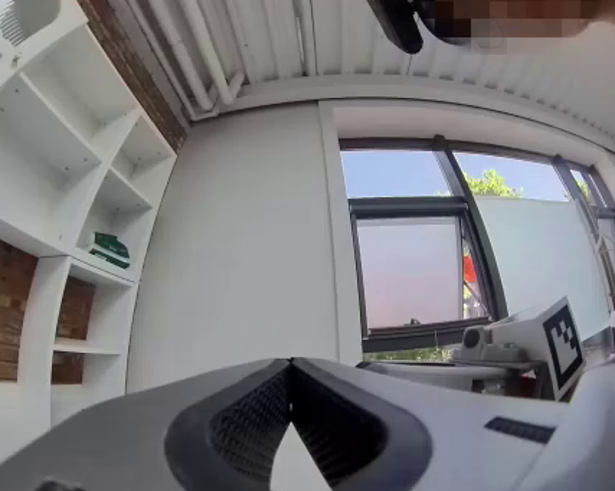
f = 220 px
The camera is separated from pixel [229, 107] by 158.2 cm.
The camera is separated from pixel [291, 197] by 123.3 cm.
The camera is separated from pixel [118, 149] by 60.1 cm.
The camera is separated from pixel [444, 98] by 156.2 cm.
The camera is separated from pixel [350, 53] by 145.5 cm.
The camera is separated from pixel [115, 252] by 61.0 cm.
